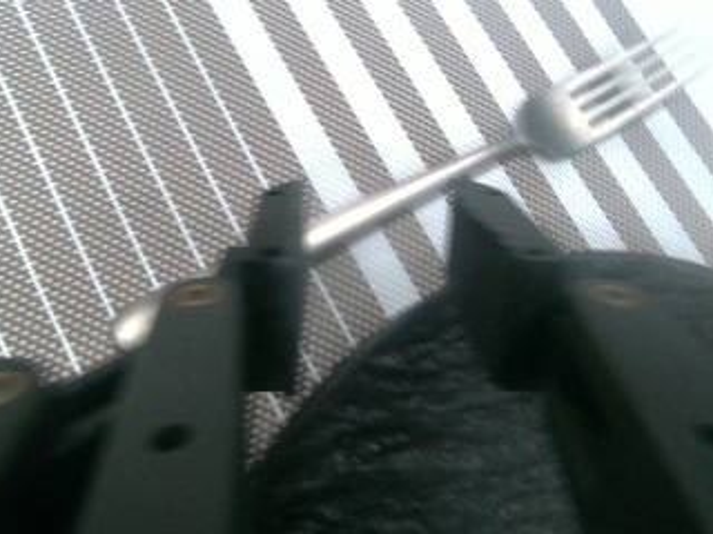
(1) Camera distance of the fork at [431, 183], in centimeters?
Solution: 14.4 cm
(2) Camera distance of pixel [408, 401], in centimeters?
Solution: 11.1 cm
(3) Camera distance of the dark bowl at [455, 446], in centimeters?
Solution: 11.5 cm
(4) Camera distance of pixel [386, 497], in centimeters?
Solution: 11.0 cm
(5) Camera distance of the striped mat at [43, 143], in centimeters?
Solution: 12.8 cm
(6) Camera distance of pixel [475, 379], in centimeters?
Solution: 11.7 cm
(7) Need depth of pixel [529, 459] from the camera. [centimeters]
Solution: 12.0 cm
